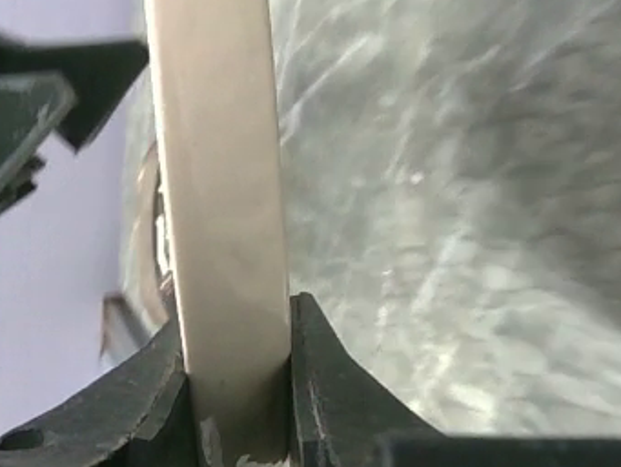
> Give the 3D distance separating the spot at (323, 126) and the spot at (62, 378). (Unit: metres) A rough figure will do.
around 0.61 metres
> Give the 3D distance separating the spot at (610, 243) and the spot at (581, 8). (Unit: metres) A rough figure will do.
around 0.08 metres
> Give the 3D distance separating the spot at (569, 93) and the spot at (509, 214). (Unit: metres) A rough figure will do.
around 0.05 metres
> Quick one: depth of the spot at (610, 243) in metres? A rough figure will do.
around 0.23 metres
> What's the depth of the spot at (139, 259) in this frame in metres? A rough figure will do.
around 0.71 metres
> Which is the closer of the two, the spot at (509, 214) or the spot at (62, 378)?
the spot at (509, 214)
